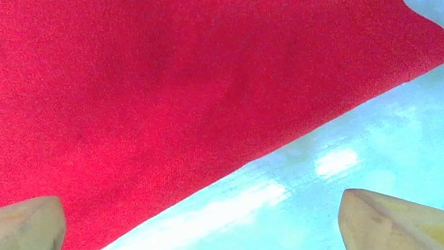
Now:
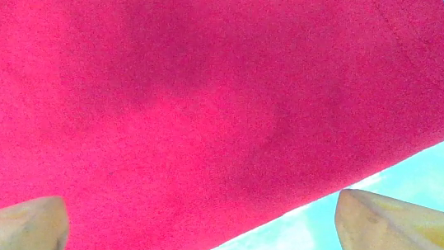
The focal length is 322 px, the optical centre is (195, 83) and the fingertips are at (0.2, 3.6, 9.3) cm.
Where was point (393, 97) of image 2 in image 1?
[339, 52]
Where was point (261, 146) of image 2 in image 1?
[222, 103]
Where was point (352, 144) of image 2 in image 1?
[302, 97]
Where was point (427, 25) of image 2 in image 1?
out of view
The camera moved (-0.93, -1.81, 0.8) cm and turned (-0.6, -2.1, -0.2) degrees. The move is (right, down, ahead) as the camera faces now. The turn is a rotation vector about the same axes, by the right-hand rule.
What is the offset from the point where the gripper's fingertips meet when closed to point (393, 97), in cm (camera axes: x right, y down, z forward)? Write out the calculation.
Match in image 1: (339, 52)
Lens distortion: small
Without the rotation = (339, 52) rotated by (0.6, 2.1, 0.2) degrees = (354, 49)
Shift in y = 49 - 97 = -48 px
Pixels from centre = 49 - 83 = -34 px
Depth = (focal length × move down - pixels from centre × move ahead) / shift = (322 × (-1.81) - (-34) × 0.8) / (-48) = (-582.82 - (-27.2)) / (-48) = -555.62 / (-48) = 11.6 cm
Right of the camera = (x - centre x) × depth / focal length = (393 - 195) × 11.6 / 322 = 7.1 cm
Down from the camera = (y - centre y) × depth / focal length = (97 - 83) × 11.6 / 322 = 0.5 cm
Offset = (right, down, depth) - fingertips = (7.1, 0.5, 11.6) - (0.2, 3.6, 9.3) = (6.9, -3.1, 2.3) cm
Between the fingers? no
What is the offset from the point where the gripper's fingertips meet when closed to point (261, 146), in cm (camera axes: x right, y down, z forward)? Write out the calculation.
Match in image 1: (222, 103)
Lens distortion: small
Without the rotation = (222, 103) rotated by (0.6, 2.1, 0.2) degrees = (234, 100)
Shift in y = 100 - 146 = -46 px
Pixels from centre = 100 - 83 = 17 px
Depth = (focal length × move down - pixels from centre × move ahead) / shift = (322 × (-1.81) - 17 × 0.8) / (-46) = (-582.82 - 13.6) / (-46) = -596.42 / (-46) = 13.0 cm
Right of the camera = (x - centre x) × depth / focal length = (261 - 195) × 13.0 / 322 = 2.7 cm
Down from the camera = (y - centre y) × depth / focal length = (146 - 83) × 13.0 / 322 = 2.5 cm
Offset = (right, down, depth) - fingertips = (2.7, 2.5, 13.0) - (0.2, 3.6, 9.3) = (2.5, -1.1, 3.7) cm
Between the fingers? no
